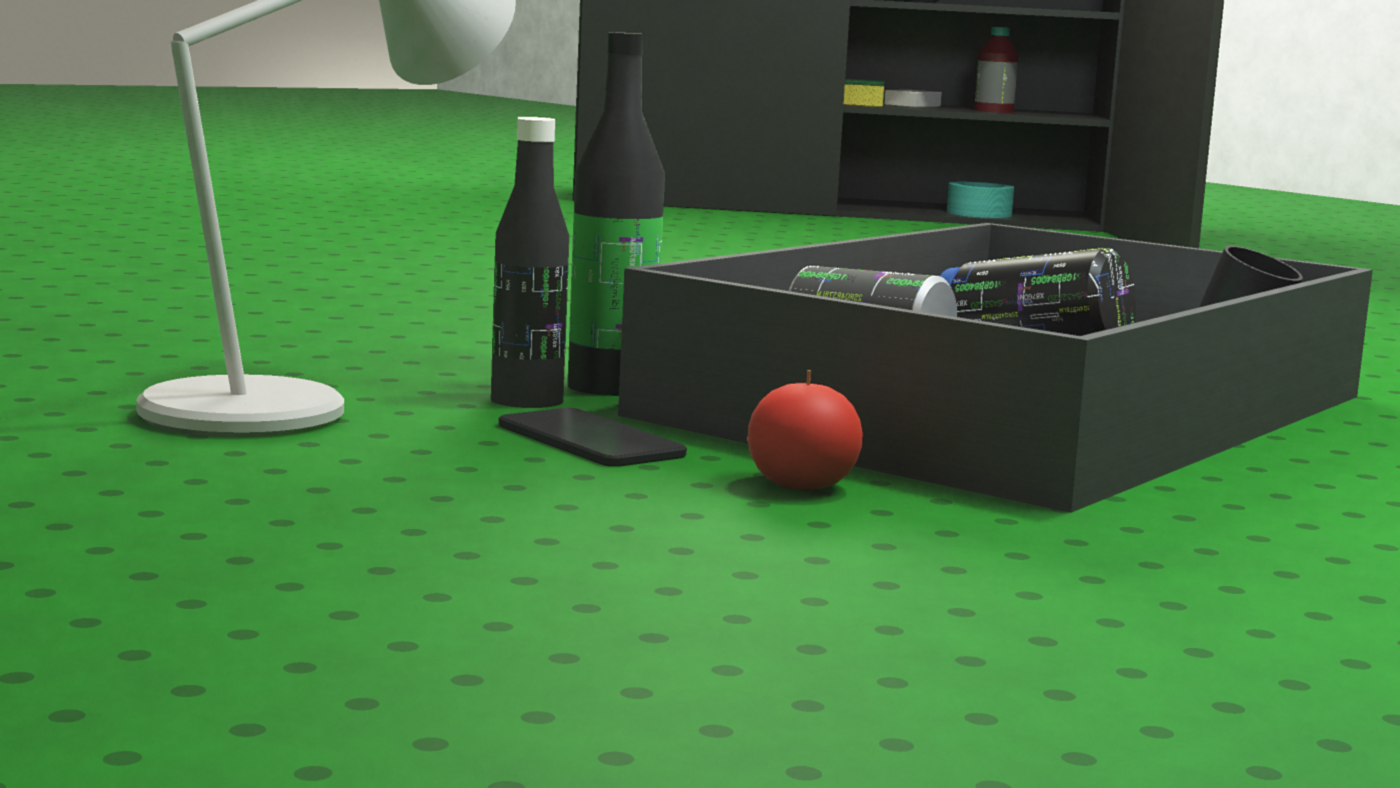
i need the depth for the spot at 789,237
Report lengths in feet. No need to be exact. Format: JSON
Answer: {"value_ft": 9}
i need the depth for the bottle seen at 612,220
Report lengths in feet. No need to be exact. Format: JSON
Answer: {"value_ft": 5}
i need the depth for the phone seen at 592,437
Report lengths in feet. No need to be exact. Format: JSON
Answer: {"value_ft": 5}
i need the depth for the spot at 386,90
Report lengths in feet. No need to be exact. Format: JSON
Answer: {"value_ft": 21}
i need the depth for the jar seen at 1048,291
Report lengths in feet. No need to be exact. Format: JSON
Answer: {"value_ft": 5}
